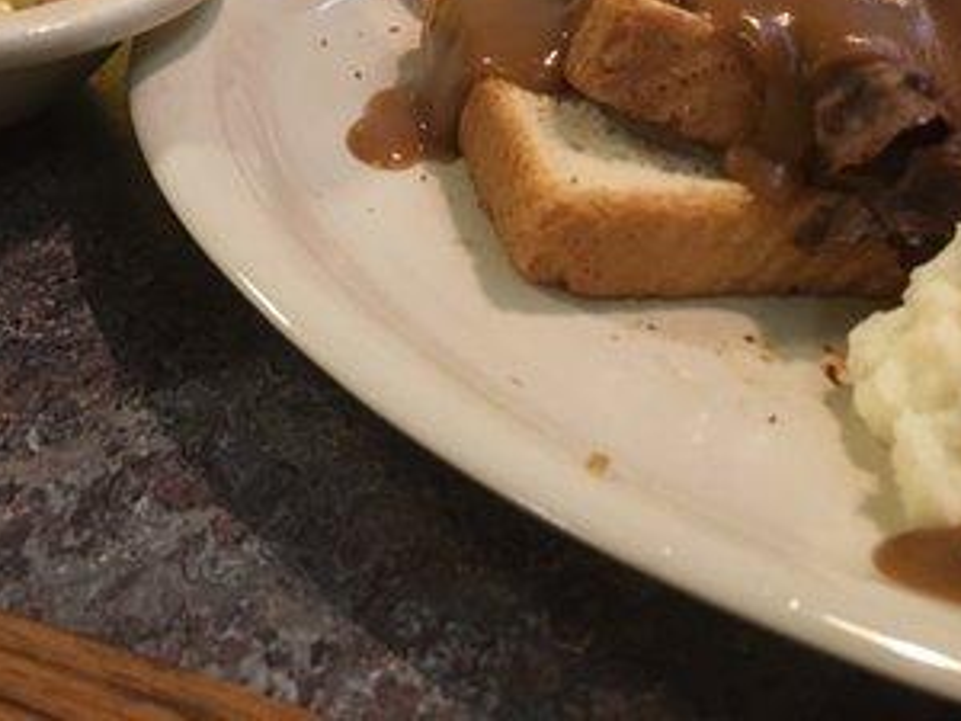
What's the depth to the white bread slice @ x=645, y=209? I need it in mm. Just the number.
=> 449
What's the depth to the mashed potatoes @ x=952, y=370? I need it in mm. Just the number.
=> 396
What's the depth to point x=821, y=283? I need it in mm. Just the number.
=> 460
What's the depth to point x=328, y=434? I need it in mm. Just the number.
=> 416
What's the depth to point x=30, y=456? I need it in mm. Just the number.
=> 406
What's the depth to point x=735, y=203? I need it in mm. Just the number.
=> 452
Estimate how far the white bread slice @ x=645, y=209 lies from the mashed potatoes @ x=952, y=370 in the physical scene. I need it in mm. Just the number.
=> 74
